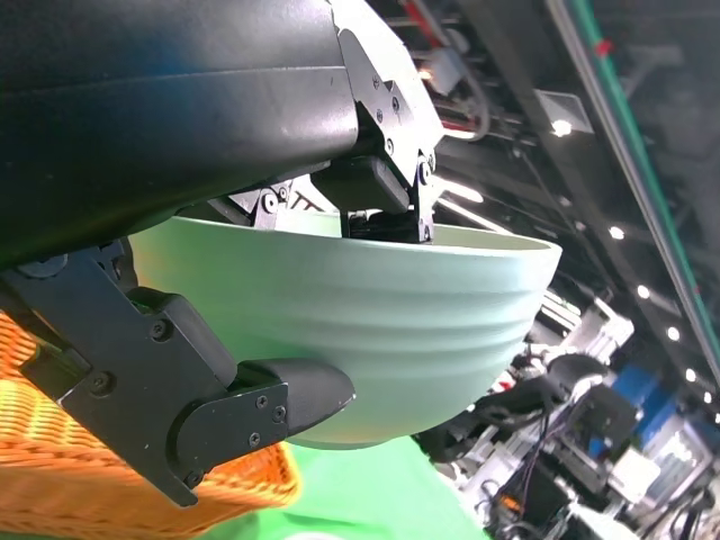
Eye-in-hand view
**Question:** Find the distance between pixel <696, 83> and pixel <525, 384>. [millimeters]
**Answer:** approximately 2732 millimeters

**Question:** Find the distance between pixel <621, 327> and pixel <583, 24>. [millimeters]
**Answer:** approximately 2071 millimeters

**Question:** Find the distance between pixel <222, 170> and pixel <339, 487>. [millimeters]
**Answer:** approximately 562 millimeters

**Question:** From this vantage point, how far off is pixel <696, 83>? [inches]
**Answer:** approximately 122.4 inches

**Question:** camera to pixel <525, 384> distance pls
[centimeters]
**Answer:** approximately 194.9 centimeters

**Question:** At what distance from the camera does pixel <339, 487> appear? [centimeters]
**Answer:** approximately 55.7 centimeters

